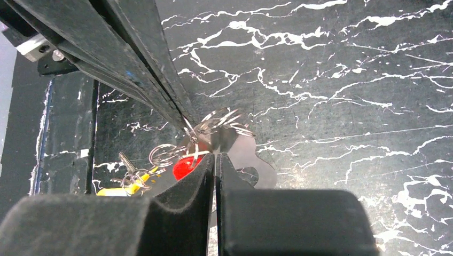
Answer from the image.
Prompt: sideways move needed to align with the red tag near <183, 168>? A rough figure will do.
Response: 2cm to the left.

